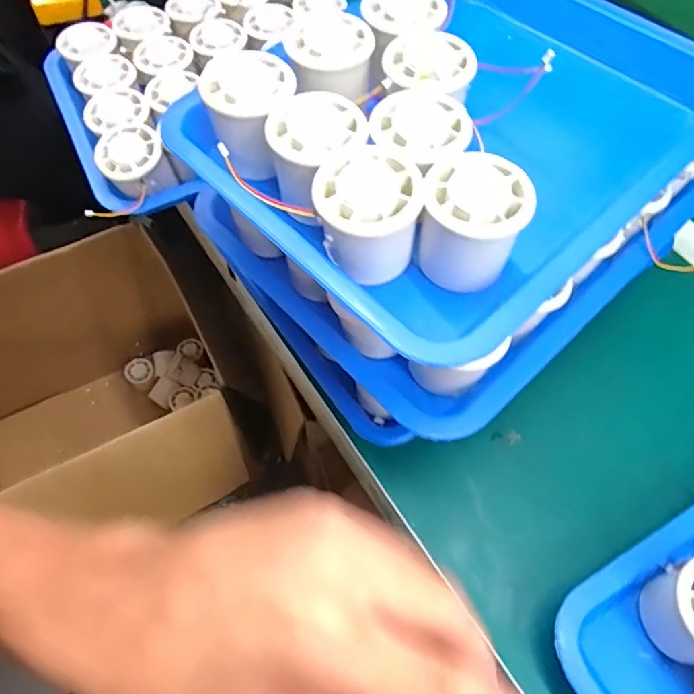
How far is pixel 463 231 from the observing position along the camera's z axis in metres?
0.269

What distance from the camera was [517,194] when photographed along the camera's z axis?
0.277m

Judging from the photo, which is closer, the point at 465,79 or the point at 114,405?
the point at 465,79

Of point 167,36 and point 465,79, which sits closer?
point 465,79

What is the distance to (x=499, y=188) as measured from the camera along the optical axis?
27.8 centimetres

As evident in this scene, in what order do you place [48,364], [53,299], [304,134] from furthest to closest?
[48,364]
[53,299]
[304,134]

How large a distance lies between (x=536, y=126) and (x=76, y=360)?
101.4 centimetres

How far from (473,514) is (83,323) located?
0.855m

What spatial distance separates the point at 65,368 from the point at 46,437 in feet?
0.543

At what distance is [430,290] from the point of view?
0.318 m

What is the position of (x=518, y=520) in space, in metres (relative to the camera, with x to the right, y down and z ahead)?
(0.121, 0.122, 0.373)

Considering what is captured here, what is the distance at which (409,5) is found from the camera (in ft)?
1.174

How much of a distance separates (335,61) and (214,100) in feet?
0.270

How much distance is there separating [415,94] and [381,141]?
0.046 metres

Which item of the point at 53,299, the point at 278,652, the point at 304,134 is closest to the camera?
the point at 278,652

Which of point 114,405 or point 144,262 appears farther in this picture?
point 114,405

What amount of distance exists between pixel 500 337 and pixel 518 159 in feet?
0.495

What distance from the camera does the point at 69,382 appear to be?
1.148m

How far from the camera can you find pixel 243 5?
555mm

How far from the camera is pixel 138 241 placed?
936 millimetres

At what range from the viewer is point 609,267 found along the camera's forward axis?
364 mm

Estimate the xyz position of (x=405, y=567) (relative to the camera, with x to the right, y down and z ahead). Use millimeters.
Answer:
(20, 74, 179)

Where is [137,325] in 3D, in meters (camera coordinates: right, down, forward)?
(-0.432, -0.044, 1.096)
